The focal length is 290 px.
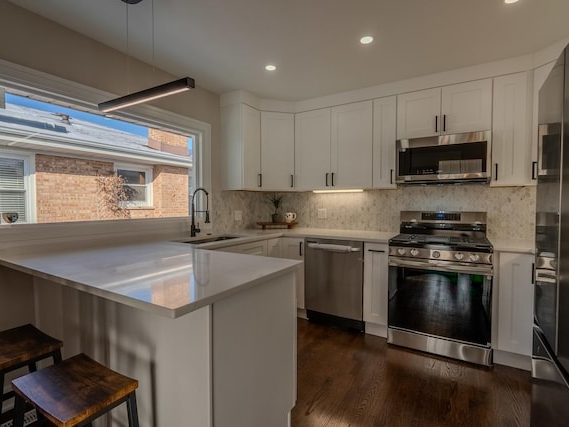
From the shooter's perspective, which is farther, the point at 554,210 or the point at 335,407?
the point at 335,407

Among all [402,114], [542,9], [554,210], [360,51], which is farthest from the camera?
[402,114]

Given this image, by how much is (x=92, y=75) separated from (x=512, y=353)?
404 centimetres

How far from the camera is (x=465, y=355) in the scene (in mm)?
2391

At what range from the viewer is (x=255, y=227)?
4046 mm

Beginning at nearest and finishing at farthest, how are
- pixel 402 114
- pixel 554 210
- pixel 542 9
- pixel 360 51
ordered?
pixel 554 210, pixel 542 9, pixel 360 51, pixel 402 114

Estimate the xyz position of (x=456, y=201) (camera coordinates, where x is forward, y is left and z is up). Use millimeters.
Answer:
(2945, -1779, 125)

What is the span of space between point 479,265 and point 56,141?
3454 mm

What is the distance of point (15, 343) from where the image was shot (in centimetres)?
147

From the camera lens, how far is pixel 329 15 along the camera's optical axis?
195cm

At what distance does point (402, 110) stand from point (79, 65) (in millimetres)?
2877

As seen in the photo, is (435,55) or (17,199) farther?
(435,55)

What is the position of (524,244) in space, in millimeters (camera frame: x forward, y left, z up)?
(2437, -2065, -266)

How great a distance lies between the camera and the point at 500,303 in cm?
232

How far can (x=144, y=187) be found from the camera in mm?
2857

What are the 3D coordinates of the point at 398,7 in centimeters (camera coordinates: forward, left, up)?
(186, -74, 134)

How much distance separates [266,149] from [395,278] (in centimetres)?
211

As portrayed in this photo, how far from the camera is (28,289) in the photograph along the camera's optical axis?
202 cm

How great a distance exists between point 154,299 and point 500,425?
6.91ft

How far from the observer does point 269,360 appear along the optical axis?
1499 mm

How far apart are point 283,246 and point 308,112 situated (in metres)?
1.68

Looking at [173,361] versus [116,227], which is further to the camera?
[116,227]

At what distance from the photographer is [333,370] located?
2.29 metres
